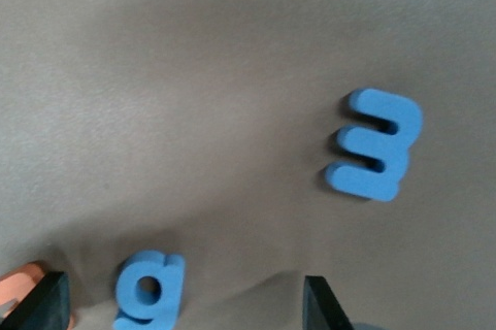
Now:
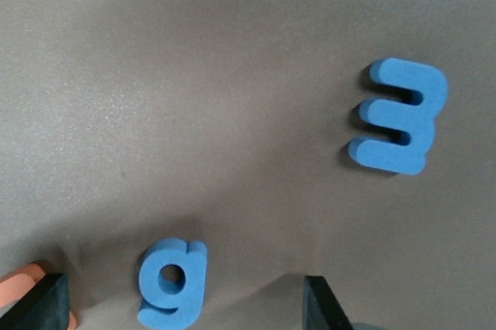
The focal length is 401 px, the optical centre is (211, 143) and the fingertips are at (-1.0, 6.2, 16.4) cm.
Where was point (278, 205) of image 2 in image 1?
[256, 223]
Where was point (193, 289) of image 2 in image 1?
[169, 301]
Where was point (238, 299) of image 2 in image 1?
[214, 310]
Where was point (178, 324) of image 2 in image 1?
out of view
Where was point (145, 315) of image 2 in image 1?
[121, 324]
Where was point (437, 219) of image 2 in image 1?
[408, 244]
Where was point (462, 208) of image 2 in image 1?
[432, 235]
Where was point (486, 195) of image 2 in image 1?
[455, 223]
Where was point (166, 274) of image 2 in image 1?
[143, 286]
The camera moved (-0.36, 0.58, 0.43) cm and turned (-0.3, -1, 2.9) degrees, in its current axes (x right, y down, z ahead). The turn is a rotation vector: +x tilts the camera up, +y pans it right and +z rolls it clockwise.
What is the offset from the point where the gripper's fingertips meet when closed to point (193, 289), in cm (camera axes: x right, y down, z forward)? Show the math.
In image 1: (169, 301)
Lens distortion: small
Corrected for the turn = (169, 301) rotated by (0.3, 1, -2.9) degrees = (184, 300)
Disparity in y = 300 − 289 = 11 px
Pixels from centre = 300 − 143 = 157 px
Depth = (focal length × move down − pixels from centre × move ahead) ÷ disparity = (401 × 0.58 − 157 × 0.43) ÷ 11 = (232.58 − 67.51) ÷ 11 = 165.07 ÷ 11 = 15.0 cm
Right of the camera = (x − centre x) × depth ÷ focal length = (193 − 211) × 15.0 ÷ 401 = -0.7 cm
Down from the camera = (y − centre y) × depth ÷ focal length = (289 − 143) × 15.0 ÷ 401 = 5.5 cm
Offset = (right, down, depth) − fingertips = (-0.7, 5.5, 15.0) − (-1.0, 6.2, 16.4) = (0.3, -0.7, -1.4) cm
Is that point where the fingertips would close? yes
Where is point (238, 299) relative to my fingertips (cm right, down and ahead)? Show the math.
In image 1: (214, 310)
Lens distortion: small
Corrected for the turn = (214, 310) rotated by (0.3, 1, -2.9) degrees = (229, 307)
Disparity in x = 229 − 238 = -9 px, too small to triangulate
Depth ≈ 15.2 cm
Right of the camera = (x − centre x) × depth ÷ focal length = (238 − 211) × 15.2 ÷ 401 = 1.0 cm
Down from the camera = (y − centre y) × depth ÷ focal length = (299 − 143) × 15.2 ÷ 401 = 5.9 cm
Offset = (right, down, depth) − fingertips = (1.0, 5.9, 15.2) − (-1.0, 6.2, 16.4) = (2.0, -0.3, -1.2) cm
Is that point where the fingertips would close? maybe
